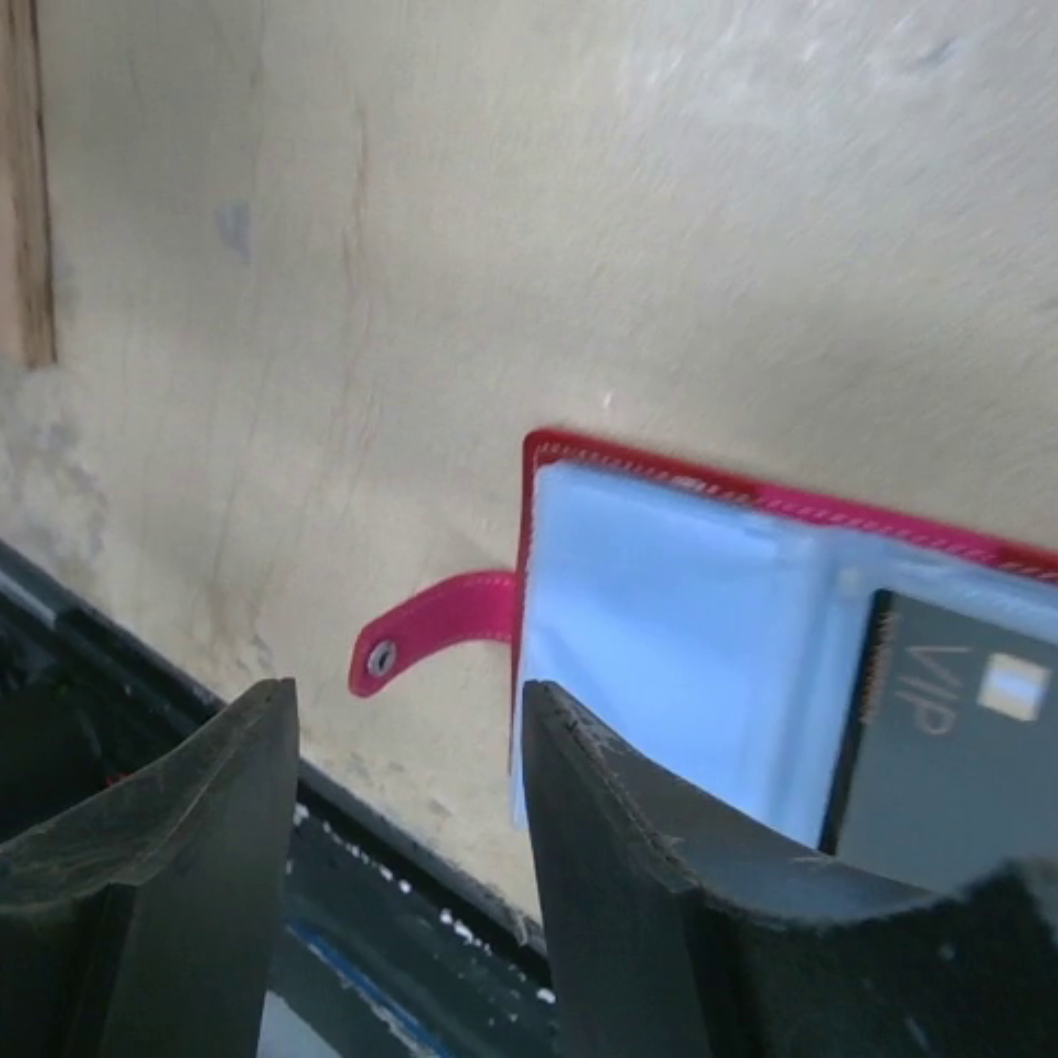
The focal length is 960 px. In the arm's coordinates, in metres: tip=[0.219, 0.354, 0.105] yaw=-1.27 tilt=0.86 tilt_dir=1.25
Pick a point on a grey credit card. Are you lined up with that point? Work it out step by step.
Grey credit card: pixel (1026, 750)
Where the gripper would land, going straight down: (671, 567)
Error right in the picture ≈ 0.070 m
Error up in the picture ≈ -0.015 m
Picture right, in the arm's axes = (cos(yaw), sin(yaw)) = (cos(-1.27), sin(-1.27)) = (0.296, -0.955)
Picture up, in the arm's axes = (-sin(yaw), cos(yaw)) = (0.955, 0.296)
Move = error right · picture right + error up · picture up = 0.070 · (0.296, -0.955) + (-0.015) · (0.955, 0.296) = (0.006, -0.071) m
Target = tip + move = (0.219, 0.354) + (0.006, -0.071) = (0.225, 0.283) m
Distance to move = √(0.006² + (-0.071)²) = 0.071 m
Lined up (within 0.02 m)? 0.071 ≥ 0.02, so no
